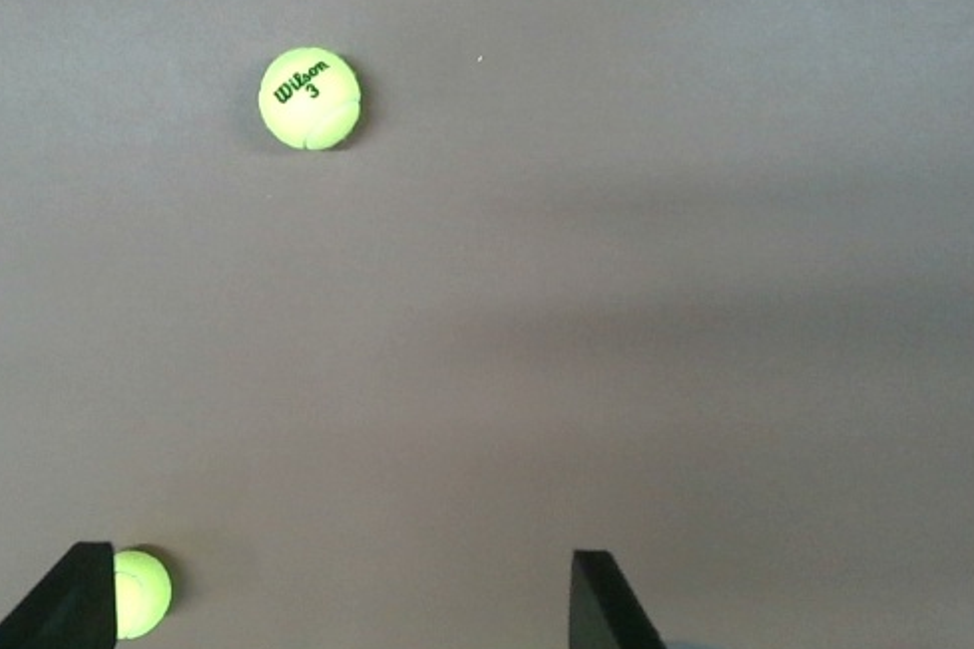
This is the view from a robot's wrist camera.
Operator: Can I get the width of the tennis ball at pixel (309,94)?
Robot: 6.6 cm, roughly.
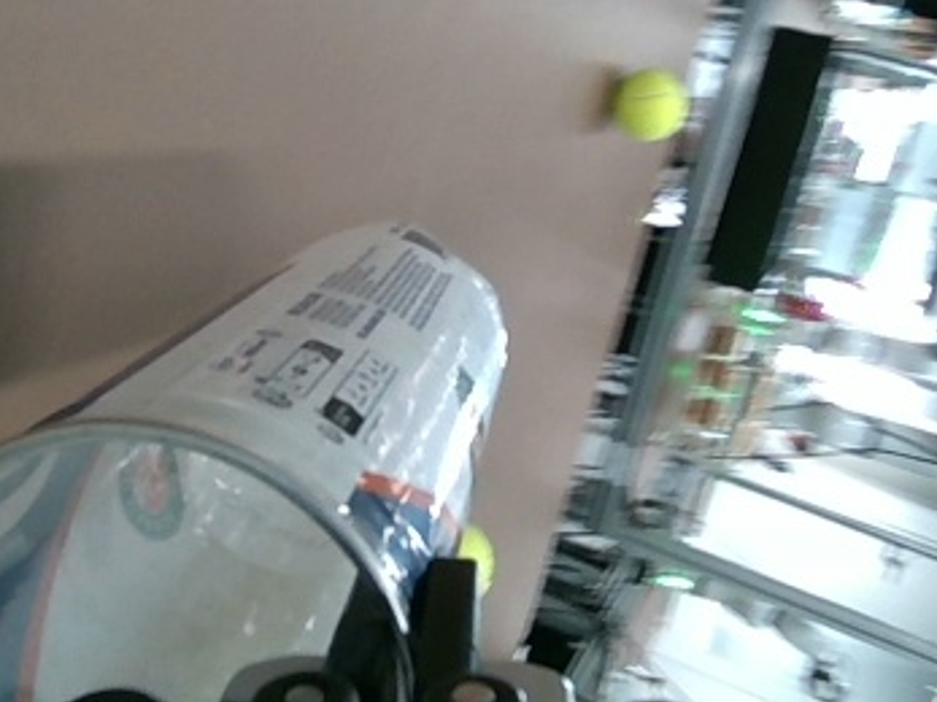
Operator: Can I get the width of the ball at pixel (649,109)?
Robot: 6.9 cm, roughly.
